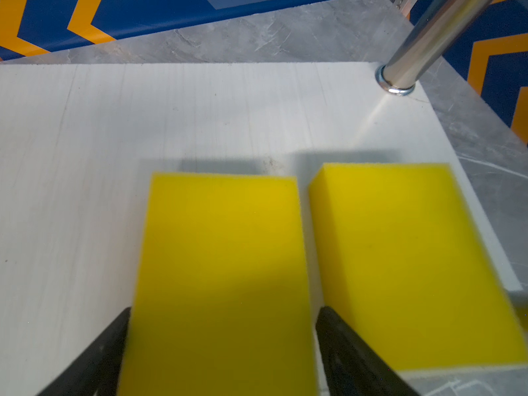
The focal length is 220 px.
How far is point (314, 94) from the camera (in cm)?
16.8
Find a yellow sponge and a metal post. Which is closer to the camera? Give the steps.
Yellow sponge: pixel (411, 285), depth ≈ 9.5 cm
Metal post: pixel (448, 15), depth ≈ 13.1 cm
Depths: 9.5 < 13.1
Closer to the camera: yellow sponge
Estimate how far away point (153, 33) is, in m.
0.284
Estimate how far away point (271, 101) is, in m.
0.163
